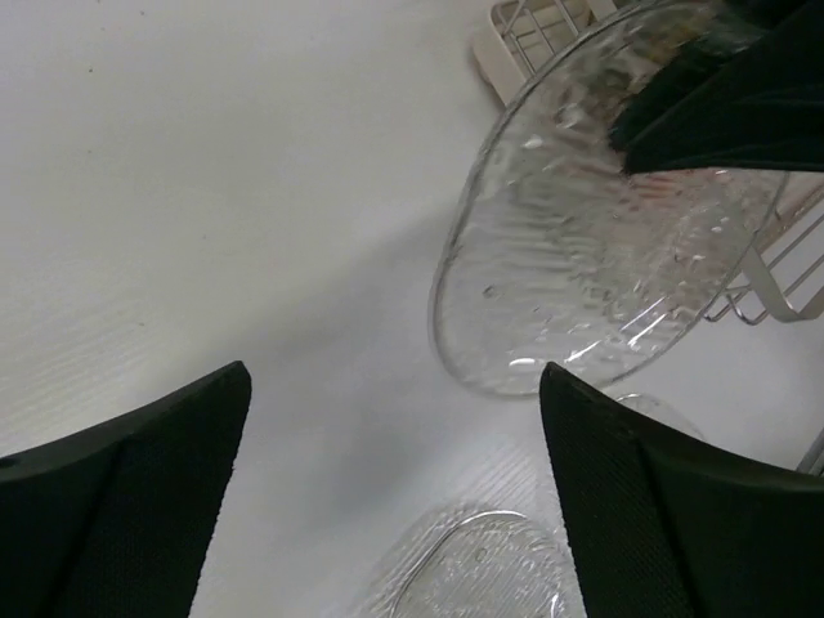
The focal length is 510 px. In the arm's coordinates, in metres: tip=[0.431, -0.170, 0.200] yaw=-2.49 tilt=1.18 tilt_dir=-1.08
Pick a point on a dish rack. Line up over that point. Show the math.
Dish rack: at (522, 32)
Going straight down, the gripper lands at: (294, 413)
Offset right in the picture ≈ 0.147 m
Offset up in the picture ≈ 0.295 m
Picture right, in the arm's axes = (cos(yaw), sin(yaw)) = (cos(-2.49), sin(-2.49)) = (-0.795, -0.606)
Picture up, in the arm's axes = (-sin(yaw), cos(yaw)) = (0.606, -0.795)
Move = offset right × picture right + offset up × picture up = 0.147 × (-0.795, -0.606) + 0.295 × (0.606, -0.795) = (0.062, -0.324) m
New position = tip + move = (0.431, -0.170) + (0.062, -0.324) = (0.493, -0.494) m
Distance to move = √(0.062² + (-0.324)²) = 0.330 m
Lined up before moving (within 0.02 m)? 0.330 ≥ 0.02, so no
